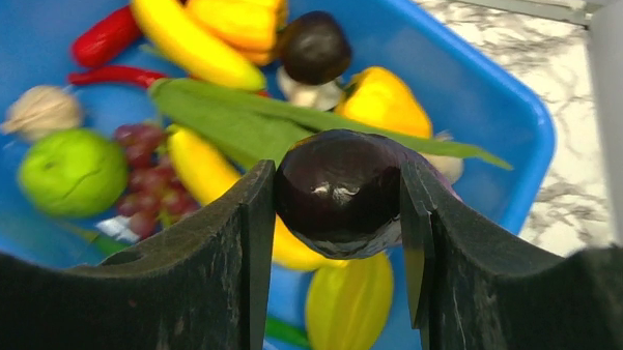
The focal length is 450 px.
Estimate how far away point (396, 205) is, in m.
0.14
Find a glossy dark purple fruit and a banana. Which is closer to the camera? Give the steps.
Glossy dark purple fruit: pixel (339, 209), depth ≈ 13.0 cm
Banana: pixel (191, 38), depth ≈ 35.2 cm
Depths: 13.0 < 35.2
Answer: glossy dark purple fruit
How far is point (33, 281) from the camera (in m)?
0.04
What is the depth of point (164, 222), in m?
0.35
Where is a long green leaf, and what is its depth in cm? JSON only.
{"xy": [230, 121], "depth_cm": 33.4}
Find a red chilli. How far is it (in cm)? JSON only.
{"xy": [116, 75], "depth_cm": 38.0}
